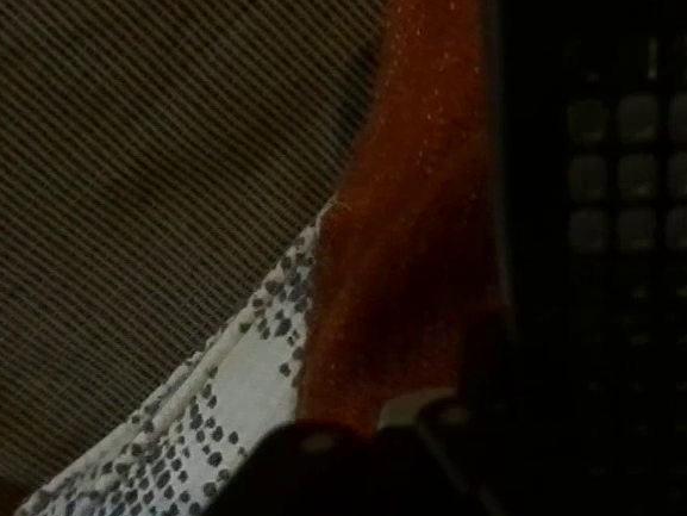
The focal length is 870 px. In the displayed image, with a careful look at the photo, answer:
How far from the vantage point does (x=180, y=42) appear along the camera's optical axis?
447 millimetres

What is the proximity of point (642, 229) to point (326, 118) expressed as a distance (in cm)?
35.0

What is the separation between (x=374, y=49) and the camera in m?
0.453

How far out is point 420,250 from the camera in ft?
0.847

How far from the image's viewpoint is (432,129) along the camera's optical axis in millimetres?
297

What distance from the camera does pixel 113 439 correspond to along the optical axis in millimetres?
444

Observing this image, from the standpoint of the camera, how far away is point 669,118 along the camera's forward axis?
0.114 meters

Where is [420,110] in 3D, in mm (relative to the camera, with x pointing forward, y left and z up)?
(304, -27, 51)

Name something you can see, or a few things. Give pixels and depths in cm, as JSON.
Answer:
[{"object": "remote", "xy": [659, 185], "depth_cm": 12.0}]

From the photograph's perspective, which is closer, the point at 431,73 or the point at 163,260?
the point at 431,73

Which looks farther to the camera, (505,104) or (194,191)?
(194,191)

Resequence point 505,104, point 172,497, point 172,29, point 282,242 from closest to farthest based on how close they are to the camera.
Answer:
point 505,104 < point 172,497 < point 172,29 < point 282,242

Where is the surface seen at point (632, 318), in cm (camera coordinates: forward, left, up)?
(12.9, -4.4, -0.9)

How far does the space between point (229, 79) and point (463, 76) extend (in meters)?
0.187

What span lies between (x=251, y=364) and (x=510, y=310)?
217mm

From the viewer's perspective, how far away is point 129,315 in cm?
49.2

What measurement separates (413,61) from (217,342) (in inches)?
5.39

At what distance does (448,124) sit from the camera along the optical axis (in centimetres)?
29.2
